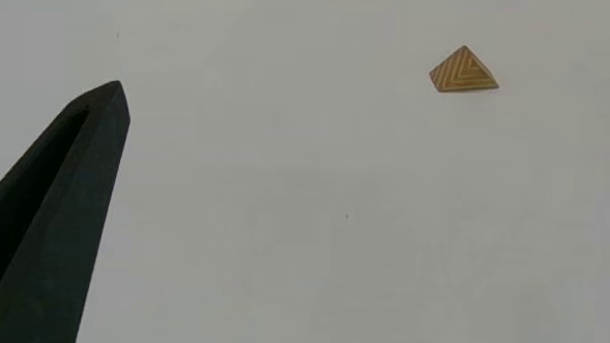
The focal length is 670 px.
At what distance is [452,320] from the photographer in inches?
13.38

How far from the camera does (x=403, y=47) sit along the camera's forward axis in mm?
524

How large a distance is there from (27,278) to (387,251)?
30.3cm

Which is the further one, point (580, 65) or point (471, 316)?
point (580, 65)

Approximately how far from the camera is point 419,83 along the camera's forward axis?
1.602ft

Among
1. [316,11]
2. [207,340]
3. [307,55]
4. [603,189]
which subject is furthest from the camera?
[316,11]

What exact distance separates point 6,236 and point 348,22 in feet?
1.596

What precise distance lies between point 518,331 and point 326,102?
0.207 m

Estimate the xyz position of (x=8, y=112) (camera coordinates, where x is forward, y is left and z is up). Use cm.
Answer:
(45.0, 19.6, 4.0)

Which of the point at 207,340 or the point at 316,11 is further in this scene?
the point at 316,11

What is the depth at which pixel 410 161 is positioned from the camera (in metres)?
0.426

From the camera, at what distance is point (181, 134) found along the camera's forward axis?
439mm

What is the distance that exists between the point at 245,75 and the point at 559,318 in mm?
272

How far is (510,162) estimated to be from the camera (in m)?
0.428

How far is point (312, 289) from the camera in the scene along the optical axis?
352 mm

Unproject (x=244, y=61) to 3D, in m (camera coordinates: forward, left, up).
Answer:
(0.503, 0.045, 0.083)

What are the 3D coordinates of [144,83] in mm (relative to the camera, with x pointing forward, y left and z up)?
(479, 114, 63)

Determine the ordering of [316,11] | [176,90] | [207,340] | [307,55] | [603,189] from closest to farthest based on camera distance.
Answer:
[207,340], [603,189], [176,90], [307,55], [316,11]

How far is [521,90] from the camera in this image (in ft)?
1.592

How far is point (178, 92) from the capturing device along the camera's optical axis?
1.554 feet

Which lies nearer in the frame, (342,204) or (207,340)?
(207,340)

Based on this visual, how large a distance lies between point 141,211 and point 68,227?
0.303 meters

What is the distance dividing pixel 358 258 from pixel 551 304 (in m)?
0.104
